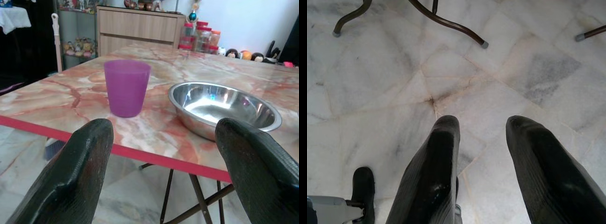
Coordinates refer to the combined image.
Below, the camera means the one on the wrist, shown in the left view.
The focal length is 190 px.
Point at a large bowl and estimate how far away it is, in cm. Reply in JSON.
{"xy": [224, 107], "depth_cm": 35.3}
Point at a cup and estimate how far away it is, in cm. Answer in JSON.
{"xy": [127, 87], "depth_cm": 27.7}
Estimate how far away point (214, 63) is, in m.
0.782
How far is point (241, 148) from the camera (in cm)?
7.6
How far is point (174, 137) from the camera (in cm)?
28.0
